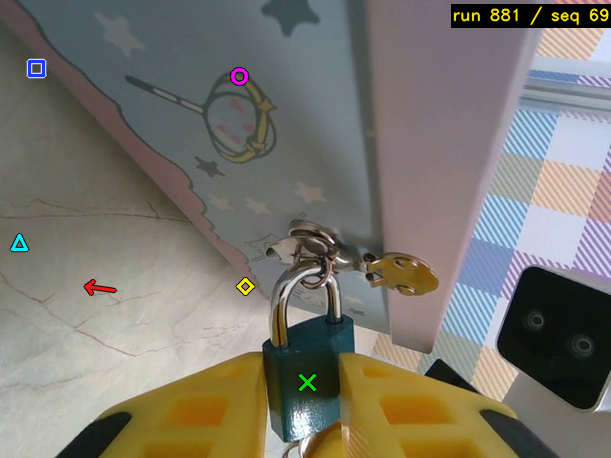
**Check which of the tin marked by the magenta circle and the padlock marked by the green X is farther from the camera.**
the padlock

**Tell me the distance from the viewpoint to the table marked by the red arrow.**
4.1 inches

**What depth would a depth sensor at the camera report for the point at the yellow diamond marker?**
7.3 inches

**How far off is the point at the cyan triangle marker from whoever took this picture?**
3.4 inches

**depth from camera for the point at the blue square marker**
3.1 inches

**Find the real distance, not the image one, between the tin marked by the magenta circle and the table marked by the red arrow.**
3.2 inches

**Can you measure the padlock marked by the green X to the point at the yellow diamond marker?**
4.0 inches

